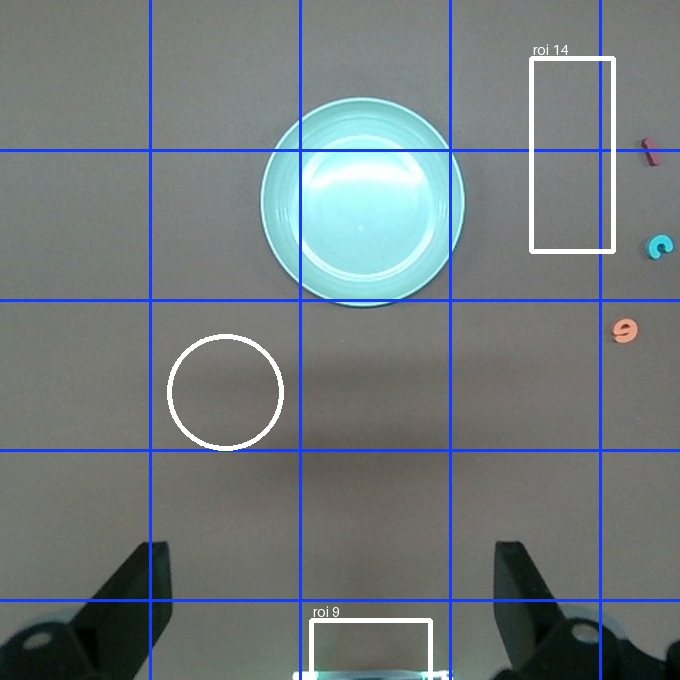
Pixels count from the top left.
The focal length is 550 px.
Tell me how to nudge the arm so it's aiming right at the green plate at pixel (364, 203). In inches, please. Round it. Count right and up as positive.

(0, 7)

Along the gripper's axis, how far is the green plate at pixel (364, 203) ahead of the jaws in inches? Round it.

16

